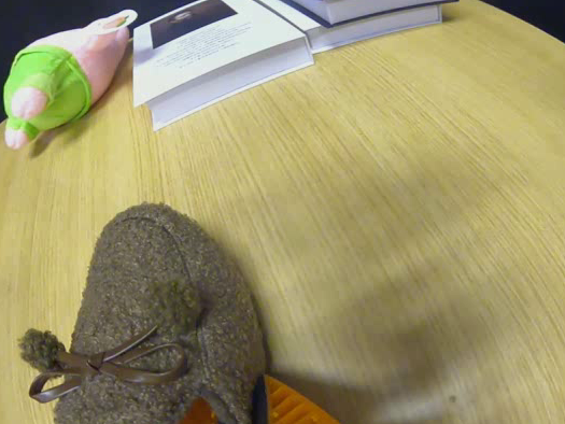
Q: Estimate how far from the lens the wooden table at (462,242) is. In millimeters, please. Leave out the unit.
A: 174
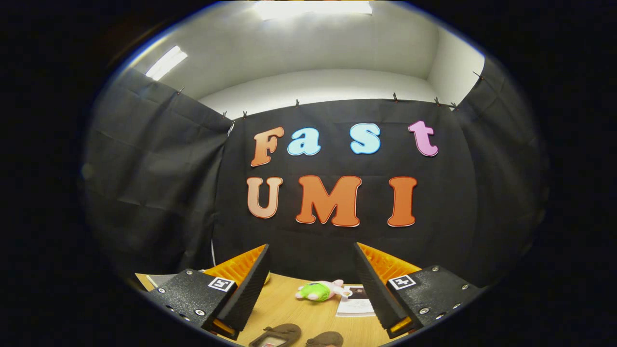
Q: Estimate how far from the lens the small plush toy at (320,291) is. In millimeters, please. Leave out the unit.
A: 435
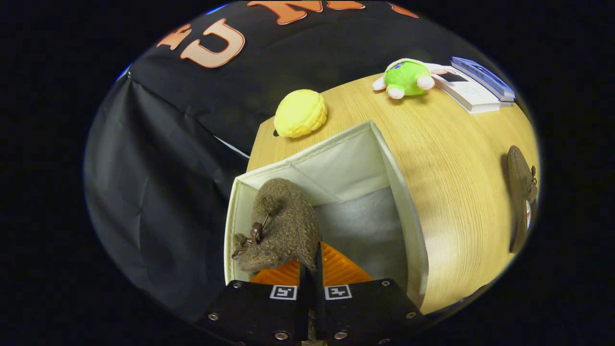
Q: Estimate how far from the lens the spot at (236,111) is. In millimeters, please. Leave out the unit.
A: 661
